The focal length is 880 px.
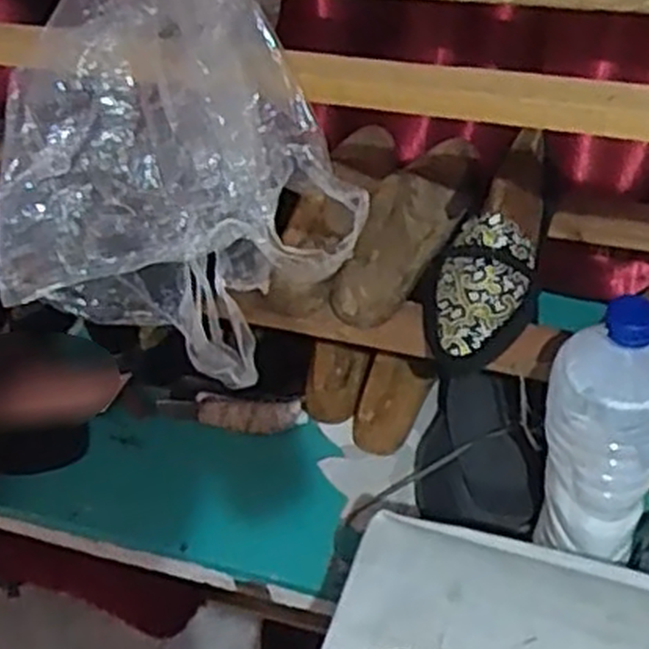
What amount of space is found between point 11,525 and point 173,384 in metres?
0.199

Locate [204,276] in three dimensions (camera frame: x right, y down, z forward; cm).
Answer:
(-6.4, -2.6, 47.3)

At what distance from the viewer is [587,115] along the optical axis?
1.571ft

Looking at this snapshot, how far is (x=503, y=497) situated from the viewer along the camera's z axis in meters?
0.787

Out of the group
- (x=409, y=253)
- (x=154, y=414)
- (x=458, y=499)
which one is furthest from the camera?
(x=154, y=414)

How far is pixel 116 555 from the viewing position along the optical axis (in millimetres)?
847

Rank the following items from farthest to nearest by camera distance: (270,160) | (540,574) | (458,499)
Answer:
(458,499) > (540,574) > (270,160)

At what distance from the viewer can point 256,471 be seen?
872 millimetres

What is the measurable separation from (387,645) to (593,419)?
0.200 meters

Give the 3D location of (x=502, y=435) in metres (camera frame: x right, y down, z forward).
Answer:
(0.156, 0.096, 0.779)

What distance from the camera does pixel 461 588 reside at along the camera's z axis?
0.617 m

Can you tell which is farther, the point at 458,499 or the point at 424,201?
the point at 458,499

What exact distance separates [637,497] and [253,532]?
0.355 m

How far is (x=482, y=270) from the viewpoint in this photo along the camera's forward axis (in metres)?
0.669

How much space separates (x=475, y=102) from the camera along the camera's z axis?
490 mm

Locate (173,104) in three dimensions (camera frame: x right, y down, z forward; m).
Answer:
(-0.086, -0.125, 0.492)

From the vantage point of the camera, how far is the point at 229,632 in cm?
141.8

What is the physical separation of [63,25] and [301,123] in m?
0.195

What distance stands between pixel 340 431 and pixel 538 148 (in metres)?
0.342

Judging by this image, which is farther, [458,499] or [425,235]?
[458,499]

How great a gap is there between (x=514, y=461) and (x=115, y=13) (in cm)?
49.6

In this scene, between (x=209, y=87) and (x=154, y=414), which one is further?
(x=154, y=414)

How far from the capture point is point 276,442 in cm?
88.9
